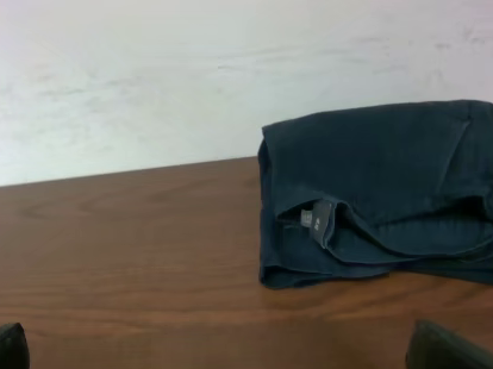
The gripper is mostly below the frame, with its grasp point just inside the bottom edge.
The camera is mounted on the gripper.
Operator: gripper to the navy garment at (406, 188): go left or go right?
Robot: Right
Operator: How far does the arm still need to advance before the fingertips are even with the navy garment at (406, 188)?
Robot: About 26.6 centimeters
